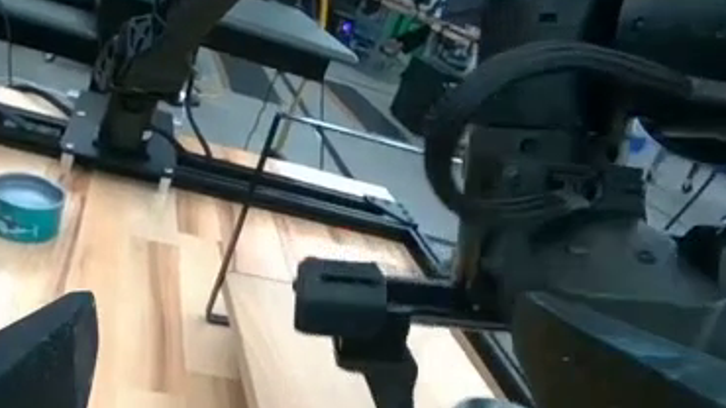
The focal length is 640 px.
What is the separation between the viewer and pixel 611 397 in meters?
0.088

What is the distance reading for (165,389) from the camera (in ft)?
1.361

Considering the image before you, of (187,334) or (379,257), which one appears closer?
(187,334)

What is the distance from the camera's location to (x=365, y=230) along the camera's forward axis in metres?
0.801

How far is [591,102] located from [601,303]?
0.071m

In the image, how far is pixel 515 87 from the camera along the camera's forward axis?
0.235 meters

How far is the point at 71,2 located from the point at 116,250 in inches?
25.17

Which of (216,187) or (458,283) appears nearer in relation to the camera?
(458,283)

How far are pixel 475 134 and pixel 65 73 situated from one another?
878mm

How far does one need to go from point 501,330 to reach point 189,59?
45.9cm

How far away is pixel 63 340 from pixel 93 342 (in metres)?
0.014

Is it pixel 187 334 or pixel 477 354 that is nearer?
pixel 187 334

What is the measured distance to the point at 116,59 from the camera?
0.623m

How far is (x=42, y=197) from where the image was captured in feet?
1.680

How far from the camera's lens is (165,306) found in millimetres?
498

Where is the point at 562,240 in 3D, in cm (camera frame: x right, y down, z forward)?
(6.6, 1.2, 22.9)

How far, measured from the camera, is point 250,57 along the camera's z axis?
1.092 m

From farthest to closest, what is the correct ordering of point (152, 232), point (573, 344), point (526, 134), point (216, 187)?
point (216, 187) > point (152, 232) > point (526, 134) > point (573, 344)

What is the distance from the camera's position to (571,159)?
23.6 cm

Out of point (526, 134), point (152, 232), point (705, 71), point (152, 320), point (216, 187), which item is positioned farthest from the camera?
point (216, 187)

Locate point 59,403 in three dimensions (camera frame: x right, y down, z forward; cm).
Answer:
(-4.2, 2.8, 8.3)

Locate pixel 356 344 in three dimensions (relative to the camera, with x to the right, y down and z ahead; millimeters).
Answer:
(-4, 54, 246)

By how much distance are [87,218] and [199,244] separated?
0.359 feet
